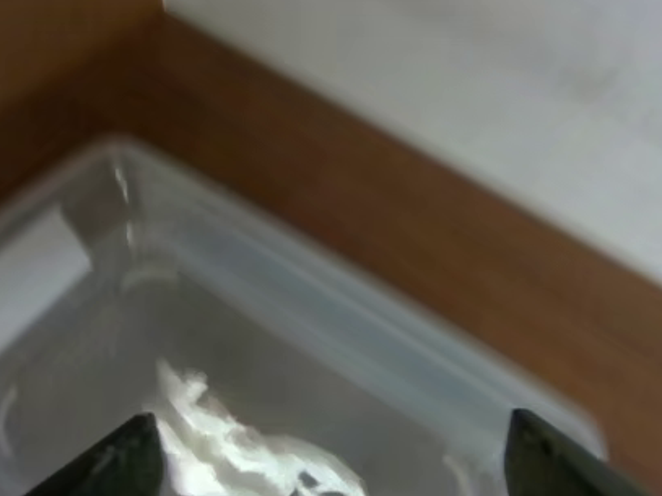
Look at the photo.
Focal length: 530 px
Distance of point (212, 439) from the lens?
33.8 cm
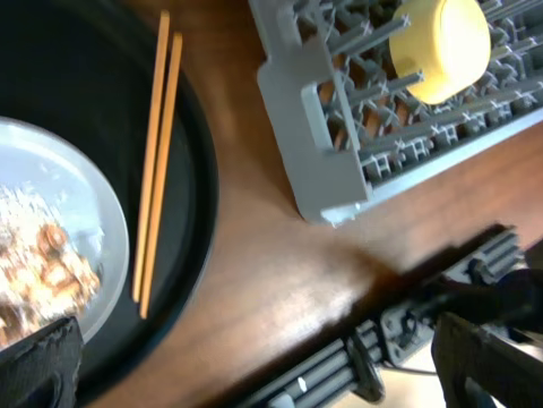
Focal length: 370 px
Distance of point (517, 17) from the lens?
56.6 cm
